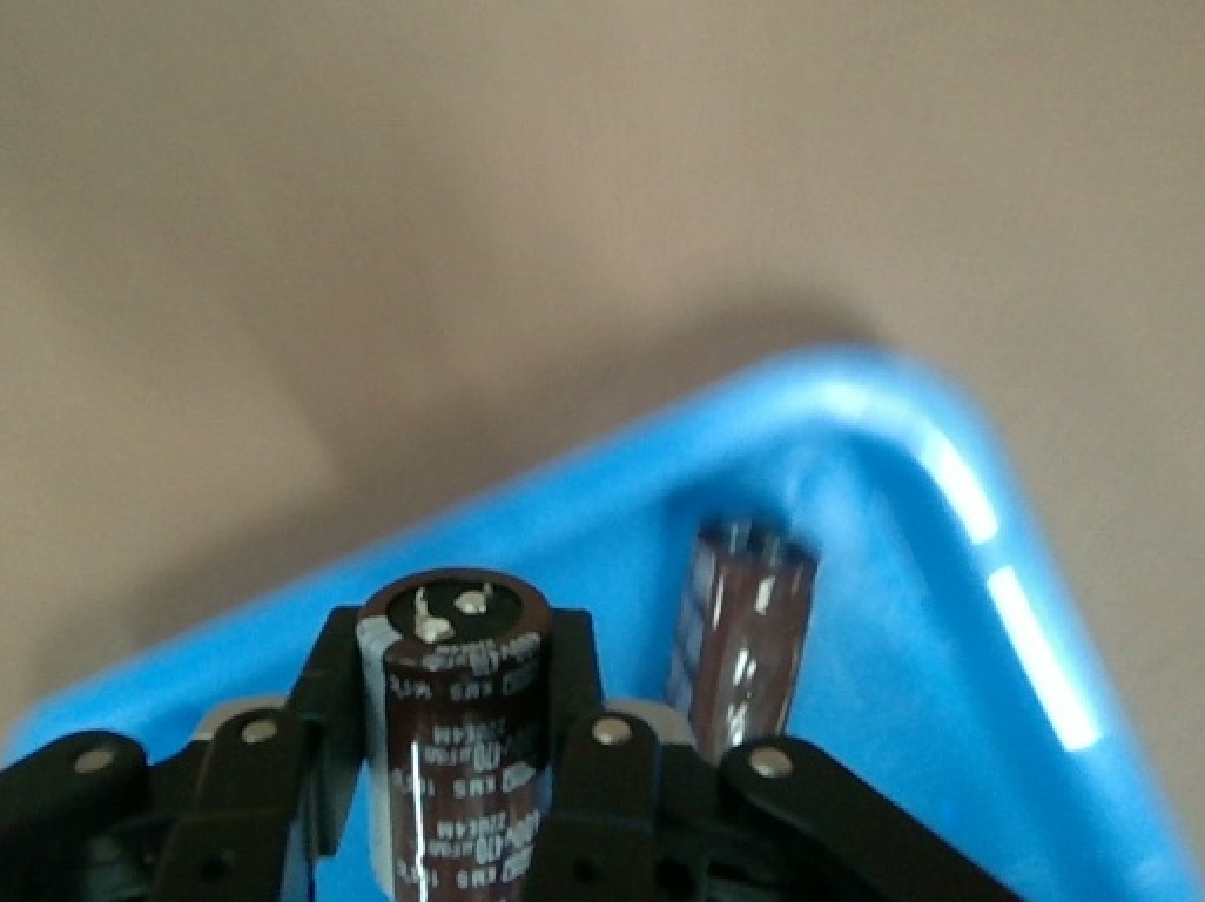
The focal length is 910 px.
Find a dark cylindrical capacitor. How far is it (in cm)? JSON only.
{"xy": [745, 609], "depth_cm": 20.3}
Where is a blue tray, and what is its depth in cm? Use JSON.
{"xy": [954, 680], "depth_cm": 22.6}
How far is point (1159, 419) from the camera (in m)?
0.212
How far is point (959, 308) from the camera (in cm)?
21.3
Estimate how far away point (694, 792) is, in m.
0.112
